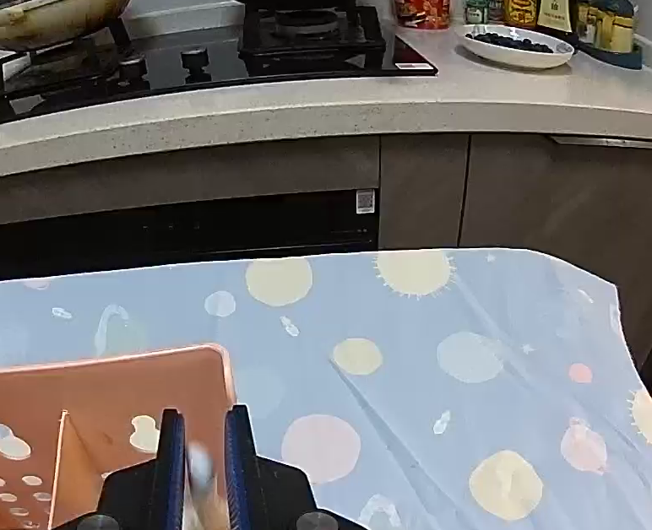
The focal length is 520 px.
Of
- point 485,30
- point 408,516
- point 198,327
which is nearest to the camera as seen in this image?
point 408,516

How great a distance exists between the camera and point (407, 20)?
96.7 centimetres

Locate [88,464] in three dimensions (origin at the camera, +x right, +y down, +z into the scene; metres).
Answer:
(-0.089, 0.077, 0.175)

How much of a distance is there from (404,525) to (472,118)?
1.646 ft

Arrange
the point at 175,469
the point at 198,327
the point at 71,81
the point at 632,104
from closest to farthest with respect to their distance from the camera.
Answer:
the point at 175,469
the point at 198,327
the point at 632,104
the point at 71,81

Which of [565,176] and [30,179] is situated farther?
[565,176]

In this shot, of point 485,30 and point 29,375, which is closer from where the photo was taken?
point 29,375

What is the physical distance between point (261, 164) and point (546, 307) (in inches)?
15.08

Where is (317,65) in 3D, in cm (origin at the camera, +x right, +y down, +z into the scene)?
(-0.3, -28.5, 71.6)

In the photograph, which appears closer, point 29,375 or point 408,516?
point 29,375

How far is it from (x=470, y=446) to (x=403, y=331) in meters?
0.104

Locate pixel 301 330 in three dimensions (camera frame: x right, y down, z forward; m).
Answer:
(-0.017, 0.047, 0.375)

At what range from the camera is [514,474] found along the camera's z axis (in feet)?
0.927

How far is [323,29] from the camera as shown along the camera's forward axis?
0.809m

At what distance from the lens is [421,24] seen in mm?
959

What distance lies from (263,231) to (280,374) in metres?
0.381

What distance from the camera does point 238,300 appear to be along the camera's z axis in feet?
1.293

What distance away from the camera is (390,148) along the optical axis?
0.648 metres

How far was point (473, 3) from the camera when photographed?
94.9 cm

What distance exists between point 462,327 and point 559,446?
118 millimetres

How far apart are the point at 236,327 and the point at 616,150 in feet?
2.038

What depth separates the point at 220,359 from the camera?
0.540ft

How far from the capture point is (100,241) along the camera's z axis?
2.218 ft
